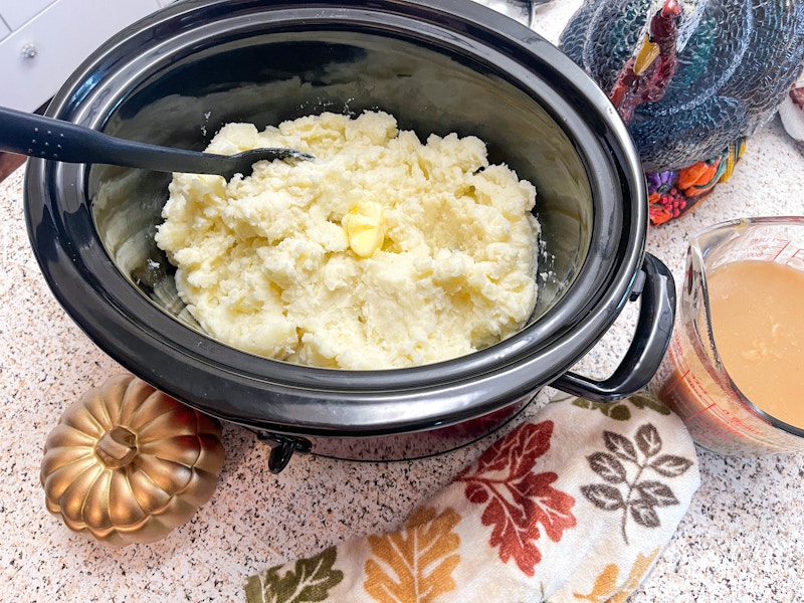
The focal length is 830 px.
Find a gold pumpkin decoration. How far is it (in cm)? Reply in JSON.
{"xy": [130, 463], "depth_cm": 52.0}
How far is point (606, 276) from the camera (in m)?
0.47
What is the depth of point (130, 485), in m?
0.52
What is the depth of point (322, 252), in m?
0.55
